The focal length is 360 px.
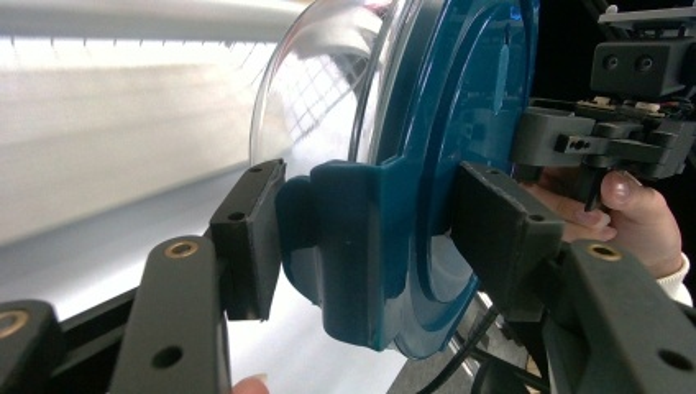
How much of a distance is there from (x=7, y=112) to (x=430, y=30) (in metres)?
0.322

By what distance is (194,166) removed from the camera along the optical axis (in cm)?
34.1

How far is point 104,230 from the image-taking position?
28.1 cm

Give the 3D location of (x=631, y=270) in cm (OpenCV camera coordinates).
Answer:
(5.4, 1.4, 6.8)

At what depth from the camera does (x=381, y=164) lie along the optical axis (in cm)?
8.4

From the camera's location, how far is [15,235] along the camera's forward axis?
233mm

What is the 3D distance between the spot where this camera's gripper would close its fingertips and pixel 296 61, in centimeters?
7.3

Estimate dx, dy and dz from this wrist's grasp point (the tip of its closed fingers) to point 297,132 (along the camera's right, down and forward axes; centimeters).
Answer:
(-2.9, -2.6, 2.2)

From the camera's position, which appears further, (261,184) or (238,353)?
(238,353)

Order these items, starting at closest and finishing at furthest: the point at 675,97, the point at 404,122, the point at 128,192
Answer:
the point at 404,122 → the point at 675,97 → the point at 128,192

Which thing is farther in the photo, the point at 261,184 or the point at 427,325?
the point at 427,325

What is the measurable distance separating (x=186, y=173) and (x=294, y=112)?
235 millimetres

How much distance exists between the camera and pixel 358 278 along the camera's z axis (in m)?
0.093

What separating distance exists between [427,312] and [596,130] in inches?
4.81

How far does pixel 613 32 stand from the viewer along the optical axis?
0.231m

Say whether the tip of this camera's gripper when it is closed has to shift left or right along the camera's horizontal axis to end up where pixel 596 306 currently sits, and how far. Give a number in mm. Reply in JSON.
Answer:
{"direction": "right", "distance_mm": 32}

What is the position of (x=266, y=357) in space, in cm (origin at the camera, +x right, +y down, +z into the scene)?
(-7.3, 14.3, 31.8)

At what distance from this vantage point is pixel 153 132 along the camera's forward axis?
32.9 cm

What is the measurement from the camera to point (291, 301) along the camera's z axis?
0.361m

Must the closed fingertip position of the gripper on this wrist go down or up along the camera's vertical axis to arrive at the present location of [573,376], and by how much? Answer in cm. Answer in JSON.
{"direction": "down", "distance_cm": 3.2}

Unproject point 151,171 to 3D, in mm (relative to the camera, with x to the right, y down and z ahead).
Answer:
(-172, -23, 311)

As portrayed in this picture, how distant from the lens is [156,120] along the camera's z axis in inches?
13.23

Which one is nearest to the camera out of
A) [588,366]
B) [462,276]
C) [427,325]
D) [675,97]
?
[588,366]

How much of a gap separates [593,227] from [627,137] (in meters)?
0.078

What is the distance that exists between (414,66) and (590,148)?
0.128 metres

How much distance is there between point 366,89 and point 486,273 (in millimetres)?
59

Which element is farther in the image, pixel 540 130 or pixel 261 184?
pixel 540 130
